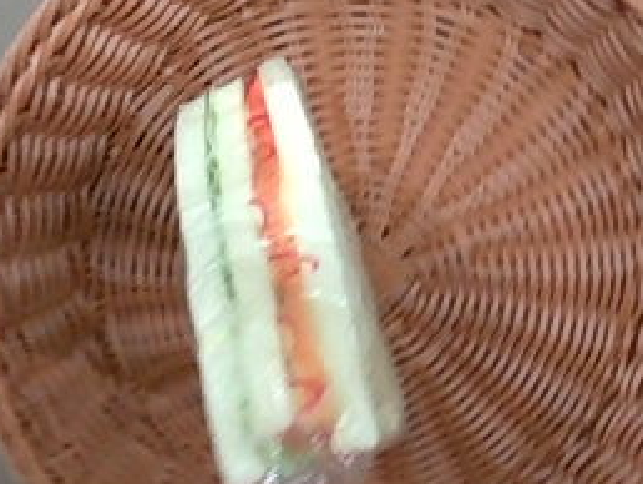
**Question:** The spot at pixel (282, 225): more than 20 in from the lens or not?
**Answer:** no

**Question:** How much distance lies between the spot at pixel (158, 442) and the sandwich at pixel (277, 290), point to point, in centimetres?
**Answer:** Estimated: 13.3 cm.

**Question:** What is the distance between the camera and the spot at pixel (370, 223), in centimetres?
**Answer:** 37.0 cm or so.

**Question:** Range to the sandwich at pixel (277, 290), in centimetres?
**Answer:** The sandwich at pixel (277, 290) sits about 29.5 cm away.

